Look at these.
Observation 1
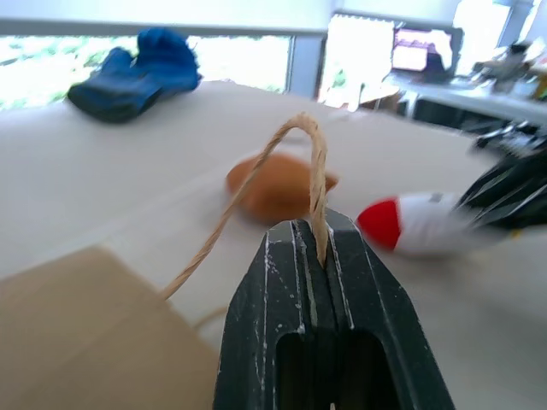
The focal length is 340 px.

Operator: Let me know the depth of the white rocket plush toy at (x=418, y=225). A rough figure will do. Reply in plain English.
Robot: Around 253 mm.
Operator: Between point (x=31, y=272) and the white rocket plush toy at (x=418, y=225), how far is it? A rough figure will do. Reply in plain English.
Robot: Best guess: 268 mm.
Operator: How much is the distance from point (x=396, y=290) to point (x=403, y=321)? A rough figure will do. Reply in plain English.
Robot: My estimate is 6 mm.
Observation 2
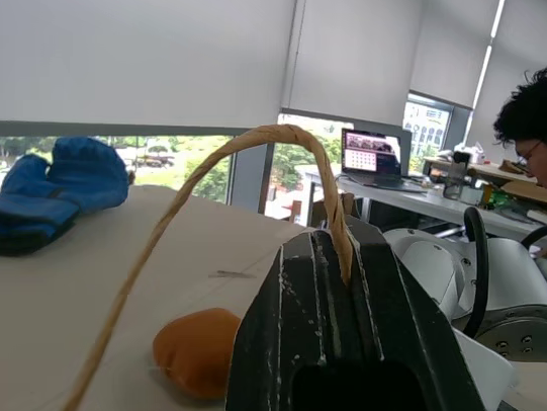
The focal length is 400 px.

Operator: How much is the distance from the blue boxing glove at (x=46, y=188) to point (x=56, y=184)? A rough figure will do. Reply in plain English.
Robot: They're about 19 mm apart.
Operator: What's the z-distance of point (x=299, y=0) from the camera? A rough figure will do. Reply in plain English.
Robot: It's about 1636 mm away.
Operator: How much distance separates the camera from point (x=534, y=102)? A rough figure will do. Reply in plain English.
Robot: That's 817 mm.
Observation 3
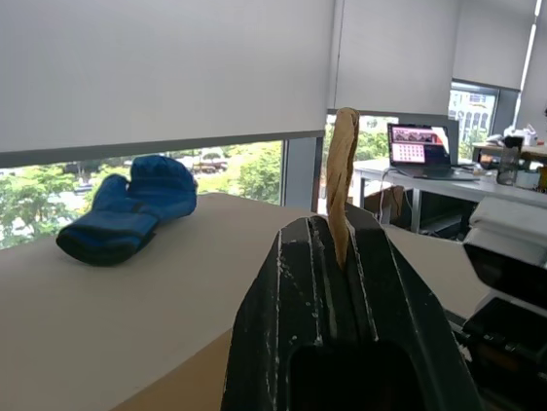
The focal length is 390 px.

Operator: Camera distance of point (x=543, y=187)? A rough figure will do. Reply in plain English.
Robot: It's 1304 mm away.
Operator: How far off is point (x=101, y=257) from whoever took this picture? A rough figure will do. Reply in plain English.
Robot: Around 515 mm.
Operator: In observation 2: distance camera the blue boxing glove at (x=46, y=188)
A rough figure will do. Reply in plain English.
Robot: I'd estimate 572 mm.
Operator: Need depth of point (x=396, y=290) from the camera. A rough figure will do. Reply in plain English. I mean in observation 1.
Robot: That's 63 mm.
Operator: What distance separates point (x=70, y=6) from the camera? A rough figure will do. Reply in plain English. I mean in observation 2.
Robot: I'd say 833 mm.
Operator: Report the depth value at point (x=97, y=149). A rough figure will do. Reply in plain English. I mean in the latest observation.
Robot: The camera is 839 mm from point (x=97, y=149).
